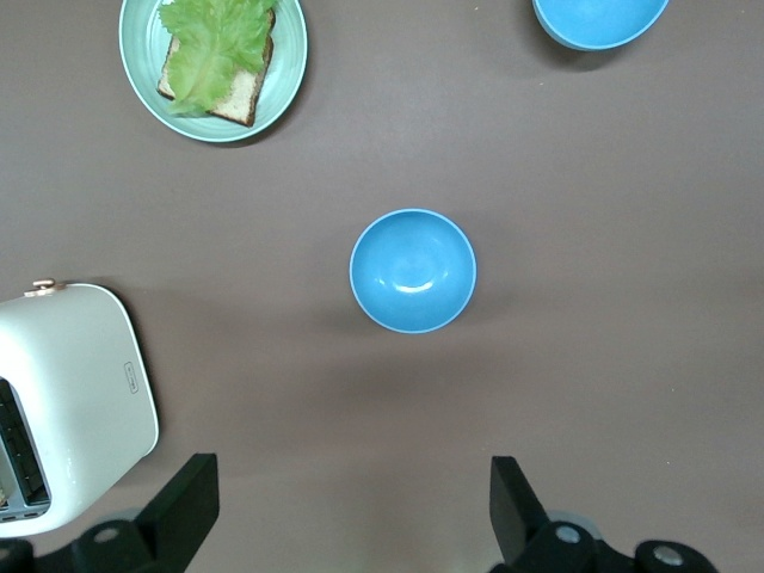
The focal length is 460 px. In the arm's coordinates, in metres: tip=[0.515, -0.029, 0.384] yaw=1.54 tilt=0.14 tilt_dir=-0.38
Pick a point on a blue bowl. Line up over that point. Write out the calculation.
Blue bowl: pixel (412, 259)
Where the gripper would land: (392, 273)
Gap right in the image ≈ 0.023 m
Gap up in the image ≈ 0.015 m
Image right, in the arm's axes = (cos(yaw), sin(yaw)) = (cos(1.54), sin(1.54)) = (0.031, 1.000)
Image up, in the arm's axes = (-sin(yaw), cos(yaw)) = (-1.000, 0.031)
Move = gap right × image right + gap up × image up = 0.023 × (0.031, 1.000) + 0.015 × (-1.000, 0.031) = (-0.014, 0.023) m
Goal = tip + move = (0.515, -0.029) + (-0.014, 0.023) = (0.501, -0.006) m
Distance to move = √((-0.014)² + 0.023²) = 0.027 m
Lined up to begin with (within 0.02 m)? 0.027 ≥ 0.02, so no
